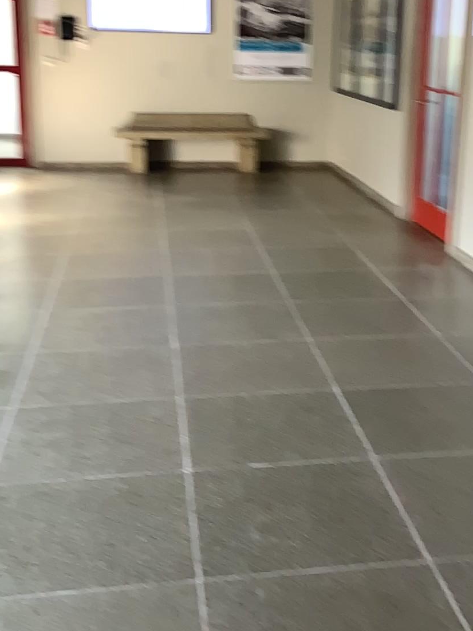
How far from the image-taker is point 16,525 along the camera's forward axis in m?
2.98

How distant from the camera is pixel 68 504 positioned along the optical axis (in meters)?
3.10

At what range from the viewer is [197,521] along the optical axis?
2986 millimetres

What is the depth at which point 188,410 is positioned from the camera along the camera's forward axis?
12.5ft

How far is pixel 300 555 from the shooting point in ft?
9.14

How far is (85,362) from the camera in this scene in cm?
435

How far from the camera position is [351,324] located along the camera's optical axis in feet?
16.1

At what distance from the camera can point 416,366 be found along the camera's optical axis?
4303 millimetres

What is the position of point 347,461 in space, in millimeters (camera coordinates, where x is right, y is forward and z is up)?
(408, 3373, -534)

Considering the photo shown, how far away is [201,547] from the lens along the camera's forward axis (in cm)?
284
